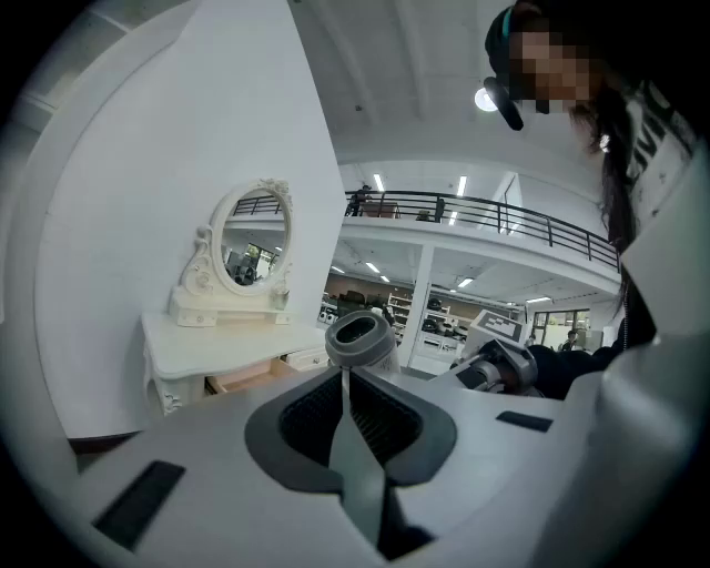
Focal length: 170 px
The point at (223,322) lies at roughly 66.7 centimeters from the camera.
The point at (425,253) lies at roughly 297.4 centimeters from the camera.
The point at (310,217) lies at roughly 121.9 centimeters from the camera.
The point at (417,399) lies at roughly 6.2 centimeters from the camera.
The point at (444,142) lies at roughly 290.4 centimeters from the camera.
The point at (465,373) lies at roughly 12.4 centimeters from the camera.
